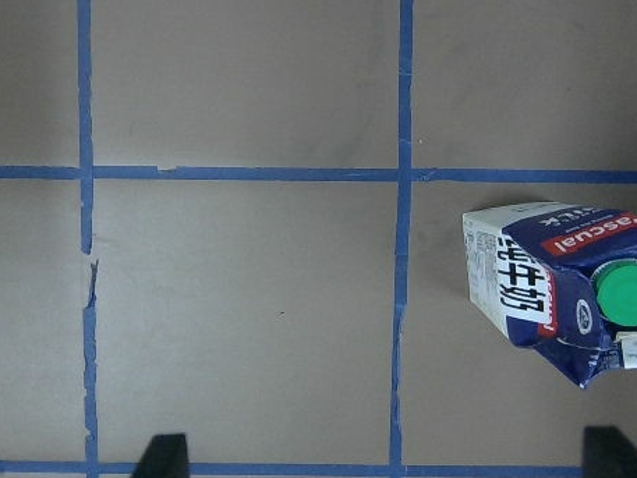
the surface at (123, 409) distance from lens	0.53 m.
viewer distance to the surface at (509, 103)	0.49 m.
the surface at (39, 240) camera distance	0.51 m.
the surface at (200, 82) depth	0.49 m.
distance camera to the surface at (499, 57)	0.48 m.
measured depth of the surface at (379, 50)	0.48 m.
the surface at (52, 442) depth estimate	0.54 m.
